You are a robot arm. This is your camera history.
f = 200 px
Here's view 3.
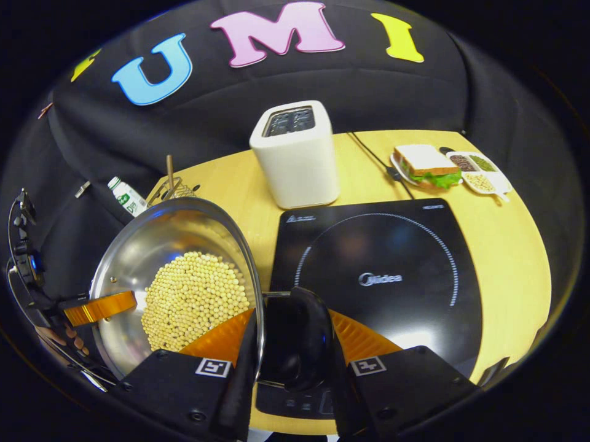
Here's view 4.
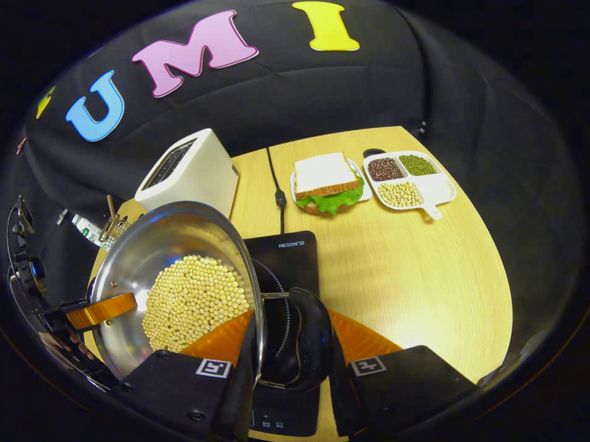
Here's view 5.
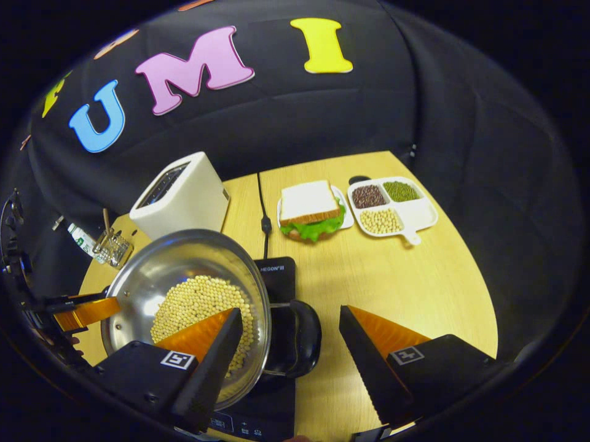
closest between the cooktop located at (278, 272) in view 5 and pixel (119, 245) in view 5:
The cooktop located at (278, 272) in view 5.
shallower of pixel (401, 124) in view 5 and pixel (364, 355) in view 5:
Pixel (364, 355) in view 5.
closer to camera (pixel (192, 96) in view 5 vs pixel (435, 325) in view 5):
Pixel (435, 325) in view 5.
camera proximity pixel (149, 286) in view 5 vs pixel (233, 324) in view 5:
Pixel (233, 324) in view 5.
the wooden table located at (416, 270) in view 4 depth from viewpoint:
8.9 inches.
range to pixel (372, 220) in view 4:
11.7 inches.
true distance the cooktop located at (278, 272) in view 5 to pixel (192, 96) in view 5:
24.0 inches.
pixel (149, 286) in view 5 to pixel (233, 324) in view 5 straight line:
9.1 inches.
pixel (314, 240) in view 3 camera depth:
10.8 inches.
